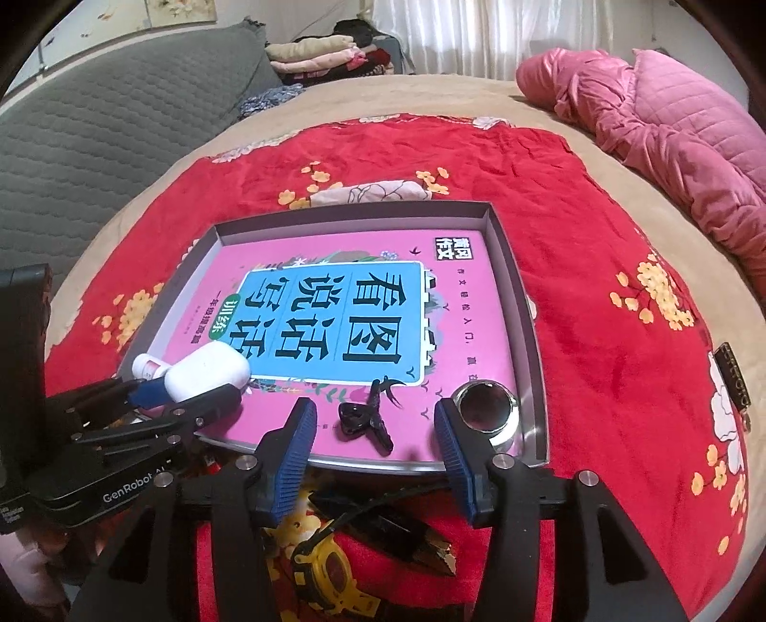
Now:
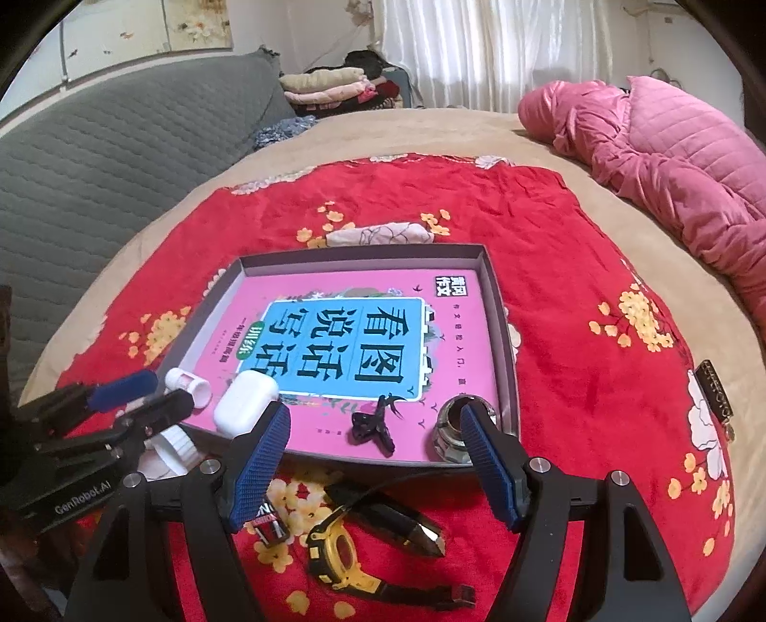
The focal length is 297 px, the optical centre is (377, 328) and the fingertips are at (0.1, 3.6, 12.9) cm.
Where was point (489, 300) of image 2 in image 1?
[499, 264]
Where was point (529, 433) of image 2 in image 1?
[557, 425]
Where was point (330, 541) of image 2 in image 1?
[318, 563]
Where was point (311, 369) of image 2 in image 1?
[291, 348]
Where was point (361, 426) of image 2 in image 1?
[351, 420]
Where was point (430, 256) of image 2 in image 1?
[428, 214]
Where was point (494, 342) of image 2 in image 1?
[507, 313]
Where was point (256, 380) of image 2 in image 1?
[218, 356]
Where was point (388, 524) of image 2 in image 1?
[388, 538]
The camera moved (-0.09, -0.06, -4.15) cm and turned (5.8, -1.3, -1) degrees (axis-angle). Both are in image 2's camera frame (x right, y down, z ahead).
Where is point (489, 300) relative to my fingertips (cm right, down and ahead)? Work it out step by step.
Match in image 1: (499, 264)
Lens distortion: too large to triangulate
Depth ≈ 26.2 cm
Right of the camera ≈ 10.5 cm
Down from the camera ≈ -2.6 cm
From the fingertips = (right, down, depth) - fingertips = (10.5, -2.6, 26.2) - (0.1, 3.6, 12.9) = (10.4, -6.2, 13.3) cm
Between the fingers? no
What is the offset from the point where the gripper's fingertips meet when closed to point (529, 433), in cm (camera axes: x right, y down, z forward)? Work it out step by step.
Match in image 1: (557, 425)
Lens distortion: too large to triangulate
Depth ≈ 18.4 cm
Right of the camera ≈ 11.0 cm
Down from the camera ≈ 7.6 cm
From the fingertips = (right, down, depth) - fingertips = (11.0, 7.6, 18.4) - (0.1, 3.6, 12.9) = (10.9, 4.0, 5.5) cm
Between the fingers? no
